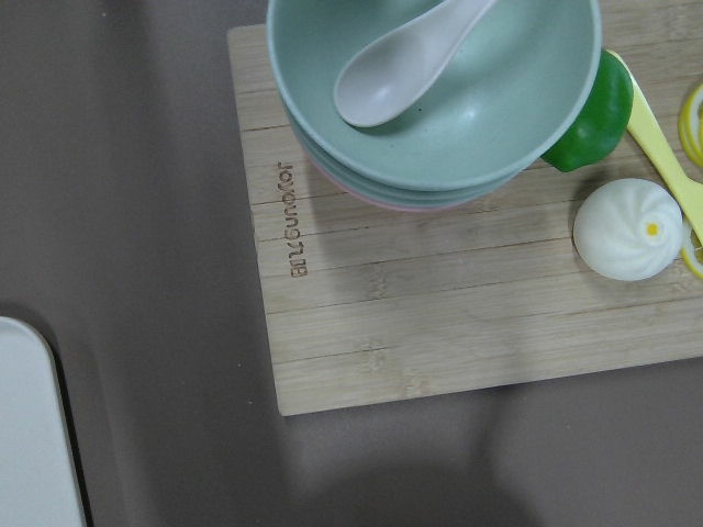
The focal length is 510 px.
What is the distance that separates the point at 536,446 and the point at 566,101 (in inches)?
8.79

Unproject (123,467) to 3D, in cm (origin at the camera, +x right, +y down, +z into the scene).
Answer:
(-14.6, 13.1, 32.3)

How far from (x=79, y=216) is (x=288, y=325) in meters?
0.149

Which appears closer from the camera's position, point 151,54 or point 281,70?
point 281,70

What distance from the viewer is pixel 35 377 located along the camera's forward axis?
31.9cm

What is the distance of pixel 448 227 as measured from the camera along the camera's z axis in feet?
1.014

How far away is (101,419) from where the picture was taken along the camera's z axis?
1.057ft

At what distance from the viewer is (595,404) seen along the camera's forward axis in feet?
1.078

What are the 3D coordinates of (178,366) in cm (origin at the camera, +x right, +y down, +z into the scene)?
(-11.1, 6.6, 32.2)

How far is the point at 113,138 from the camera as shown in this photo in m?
0.320

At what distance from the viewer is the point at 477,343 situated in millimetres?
311

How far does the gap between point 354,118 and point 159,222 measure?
0.151 meters

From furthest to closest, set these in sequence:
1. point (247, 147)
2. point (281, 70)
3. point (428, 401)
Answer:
point (428, 401)
point (247, 147)
point (281, 70)

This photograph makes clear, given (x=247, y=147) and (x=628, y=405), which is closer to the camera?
(x=247, y=147)

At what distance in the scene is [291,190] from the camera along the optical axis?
1.005 ft

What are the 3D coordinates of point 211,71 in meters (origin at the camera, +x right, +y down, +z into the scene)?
(-0.089, -0.120, 0.321)

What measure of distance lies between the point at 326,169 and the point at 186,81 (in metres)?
0.148

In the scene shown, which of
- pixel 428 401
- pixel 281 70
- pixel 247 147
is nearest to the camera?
pixel 281 70

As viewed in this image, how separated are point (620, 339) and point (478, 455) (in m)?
0.115

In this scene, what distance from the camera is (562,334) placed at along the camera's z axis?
313 mm

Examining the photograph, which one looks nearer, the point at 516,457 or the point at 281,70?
the point at 281,70

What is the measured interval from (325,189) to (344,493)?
0.194m

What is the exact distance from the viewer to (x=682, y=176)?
0.304 meters
